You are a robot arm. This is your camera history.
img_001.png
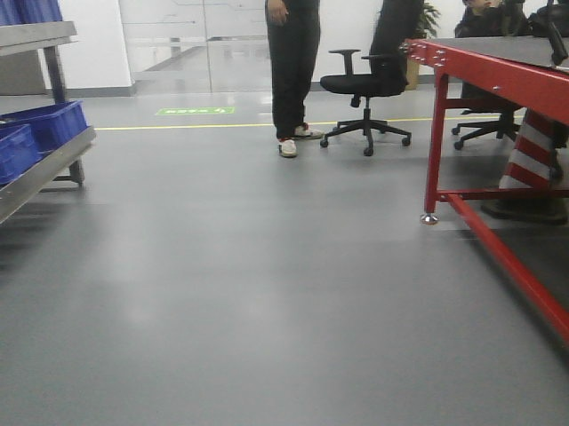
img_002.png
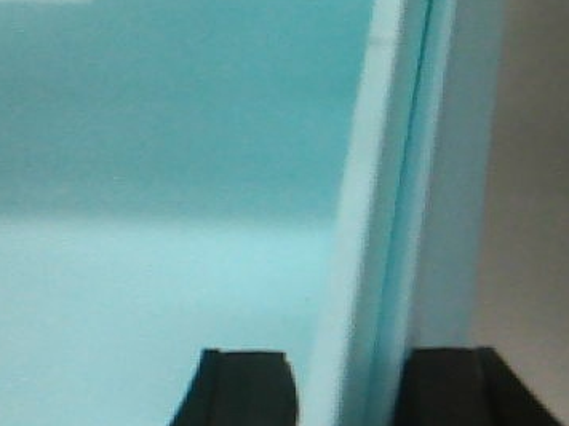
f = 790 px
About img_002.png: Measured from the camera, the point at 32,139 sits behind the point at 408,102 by 11 cm.
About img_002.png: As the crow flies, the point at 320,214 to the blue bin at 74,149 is 8 cm.
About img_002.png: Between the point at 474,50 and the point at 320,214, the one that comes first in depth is the point at 474,50.
